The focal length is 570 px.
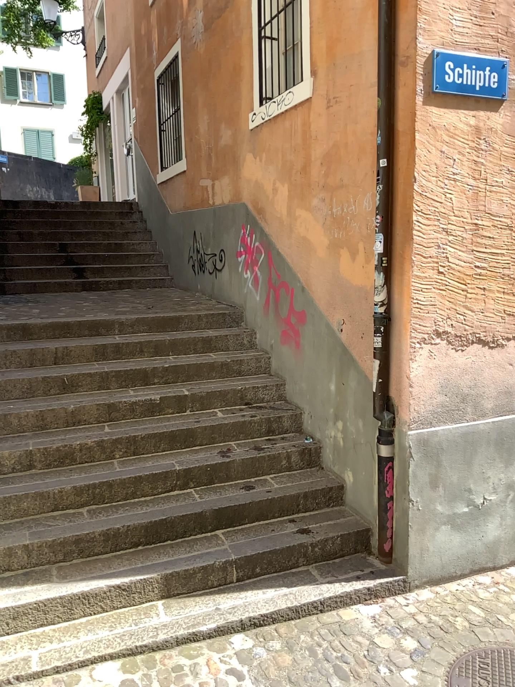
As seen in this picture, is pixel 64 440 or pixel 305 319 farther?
pixel 305 319

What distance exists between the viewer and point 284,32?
432cm

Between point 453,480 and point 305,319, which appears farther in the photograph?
point 305,319

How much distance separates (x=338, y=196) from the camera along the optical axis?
3701 mm

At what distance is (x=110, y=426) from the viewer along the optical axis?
3.94 m

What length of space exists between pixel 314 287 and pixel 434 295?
1.08 m

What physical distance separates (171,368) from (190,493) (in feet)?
4.27

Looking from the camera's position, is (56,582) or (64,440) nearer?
(56,582)

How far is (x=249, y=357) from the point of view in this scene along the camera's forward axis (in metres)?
4.82

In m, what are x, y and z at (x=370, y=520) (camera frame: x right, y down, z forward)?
(0.70, 1.12, 3.57)

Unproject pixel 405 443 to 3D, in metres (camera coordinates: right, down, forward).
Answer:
(0.83, 0.58, 3.25)

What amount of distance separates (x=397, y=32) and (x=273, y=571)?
3.07 metres

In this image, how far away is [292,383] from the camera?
448 centimetres

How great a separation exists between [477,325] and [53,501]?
2.73m

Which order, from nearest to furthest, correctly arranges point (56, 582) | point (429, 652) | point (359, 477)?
point (429, 652) → point (56, 582) → point (359, 477)

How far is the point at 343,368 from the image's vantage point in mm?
3799

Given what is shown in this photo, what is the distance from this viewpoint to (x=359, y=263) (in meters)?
3.60

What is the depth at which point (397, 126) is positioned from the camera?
10.2ft

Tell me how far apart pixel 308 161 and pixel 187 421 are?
2048 mm

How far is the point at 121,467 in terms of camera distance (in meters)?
3.68

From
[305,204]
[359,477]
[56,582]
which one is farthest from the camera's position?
[305,204]

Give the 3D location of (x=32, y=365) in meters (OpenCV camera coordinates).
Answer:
(-1.77, 0.18, 4.45)

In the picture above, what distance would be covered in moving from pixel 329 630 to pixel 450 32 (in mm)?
3195
